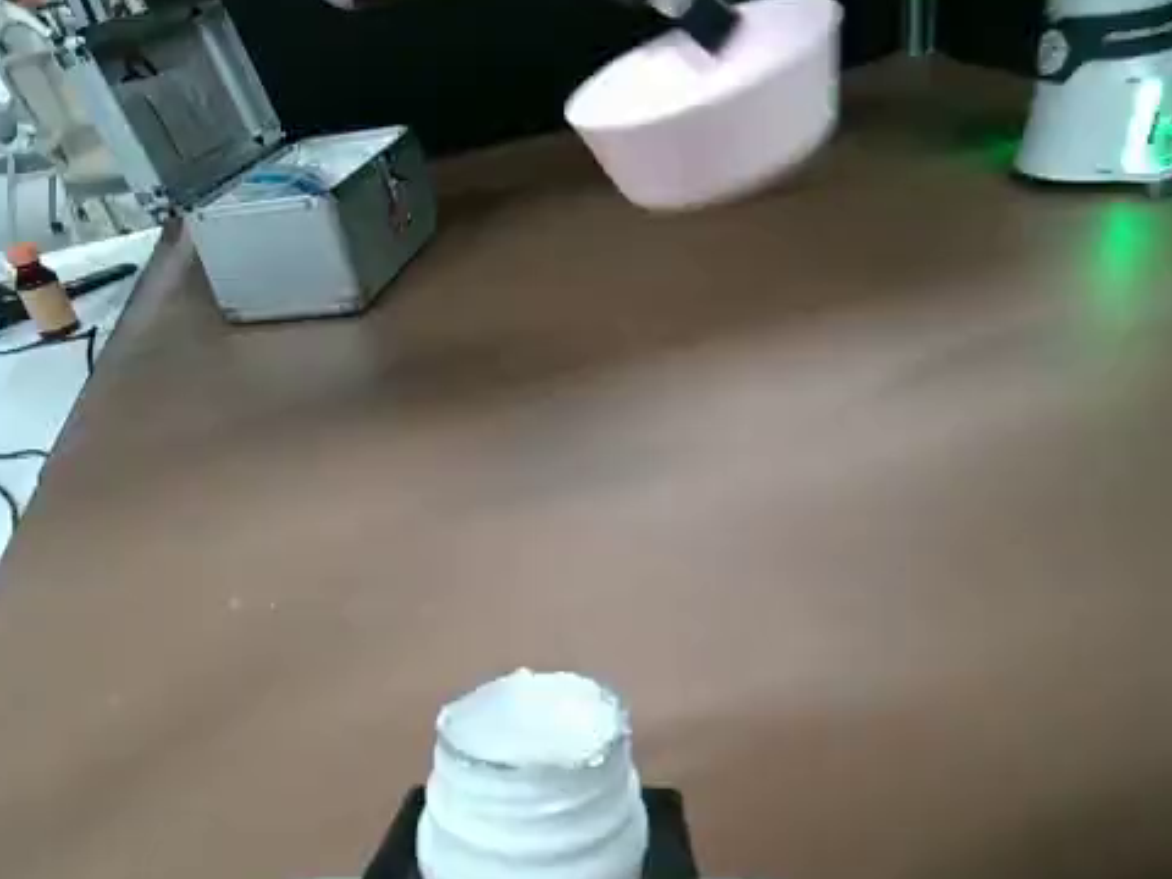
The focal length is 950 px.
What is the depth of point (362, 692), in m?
0.491
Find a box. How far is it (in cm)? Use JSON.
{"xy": [303, 228], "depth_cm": 89.1}
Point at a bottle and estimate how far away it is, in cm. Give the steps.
Position in the image: (42, 294)
Edges: (19, 246), (64, 335)
Size in the image = √((64 - 19)² + (335 - 246)²) = 100 px
True size ≈ 10.8 cm
Distance from the camera = focal length × true size / size in the image = 950 × 10.8 / 100 = 102.6 cm
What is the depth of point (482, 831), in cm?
12.3
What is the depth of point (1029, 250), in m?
0.801
